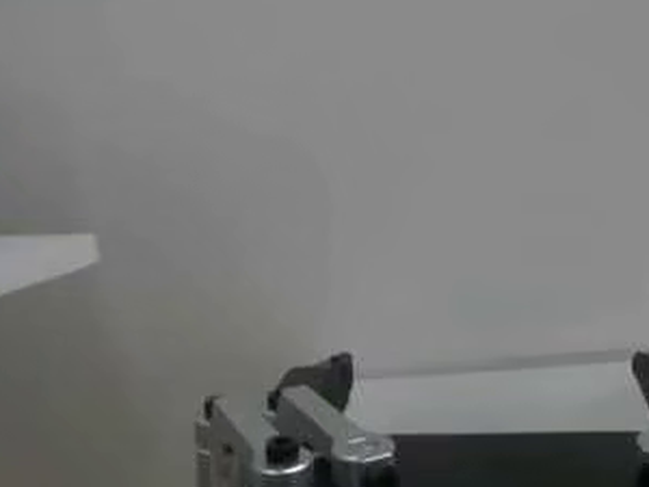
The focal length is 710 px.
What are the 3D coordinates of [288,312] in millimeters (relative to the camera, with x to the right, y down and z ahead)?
(-33, 70, 754)

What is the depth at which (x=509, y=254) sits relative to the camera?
669 mm

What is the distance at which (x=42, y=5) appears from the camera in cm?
74.0

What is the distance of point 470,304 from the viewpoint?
2.277 feet

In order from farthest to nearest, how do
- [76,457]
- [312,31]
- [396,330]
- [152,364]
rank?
[76,457] → [152,364] → [396,330] → [312,31]

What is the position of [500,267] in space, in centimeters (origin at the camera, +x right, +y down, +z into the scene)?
(17.1, 2.3, 67.5)

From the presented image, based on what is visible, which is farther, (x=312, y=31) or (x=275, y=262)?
(x=275, y=262)

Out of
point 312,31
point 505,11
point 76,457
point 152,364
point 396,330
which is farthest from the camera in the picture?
point 76,457

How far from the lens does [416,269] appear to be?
0.701 m

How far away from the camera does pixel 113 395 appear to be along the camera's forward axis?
84.3 cm

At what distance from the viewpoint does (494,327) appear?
0.693 metres

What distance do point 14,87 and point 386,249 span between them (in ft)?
1.343

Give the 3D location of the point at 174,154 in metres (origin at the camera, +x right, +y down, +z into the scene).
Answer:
(-0.145, -0.089, 0.743)

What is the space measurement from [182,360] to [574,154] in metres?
0.464

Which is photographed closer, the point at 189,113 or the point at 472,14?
the point at 472,14

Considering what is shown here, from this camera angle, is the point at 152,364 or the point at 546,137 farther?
the point at 152,364

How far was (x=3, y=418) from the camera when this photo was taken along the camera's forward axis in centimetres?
89.3

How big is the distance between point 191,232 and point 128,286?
0.096 metres

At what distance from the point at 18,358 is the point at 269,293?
307 millimetres

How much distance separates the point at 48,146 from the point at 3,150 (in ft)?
0.170

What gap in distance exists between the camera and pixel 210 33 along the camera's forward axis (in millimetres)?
697

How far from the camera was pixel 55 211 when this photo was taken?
31.44 inches

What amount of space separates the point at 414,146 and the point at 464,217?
83 millimetres
